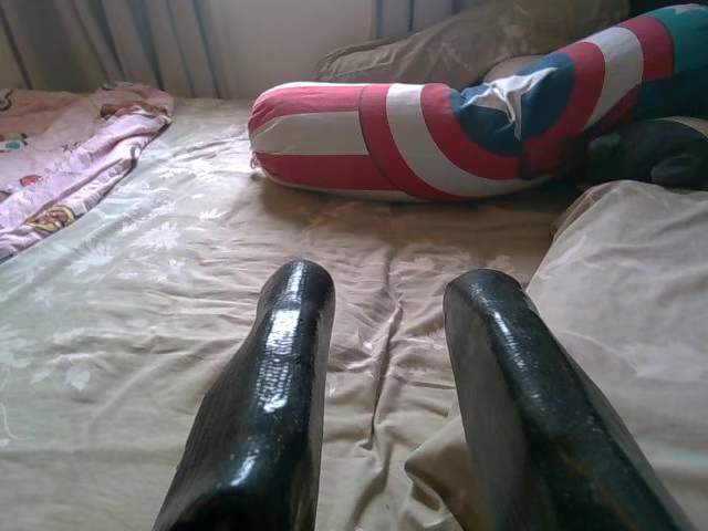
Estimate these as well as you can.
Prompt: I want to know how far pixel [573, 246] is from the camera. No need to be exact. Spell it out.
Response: twenty-two inches

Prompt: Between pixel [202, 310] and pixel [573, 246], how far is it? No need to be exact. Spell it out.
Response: nineteen inches

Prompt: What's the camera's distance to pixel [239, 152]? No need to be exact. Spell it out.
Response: forty-three inches

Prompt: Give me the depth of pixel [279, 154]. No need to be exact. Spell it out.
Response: thirty-three inches

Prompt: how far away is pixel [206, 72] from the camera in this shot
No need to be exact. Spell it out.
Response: fifty-nine inches

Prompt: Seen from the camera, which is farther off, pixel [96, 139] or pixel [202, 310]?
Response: pixel [96, 139]

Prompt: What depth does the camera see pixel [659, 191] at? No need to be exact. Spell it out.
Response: twenty-five inches

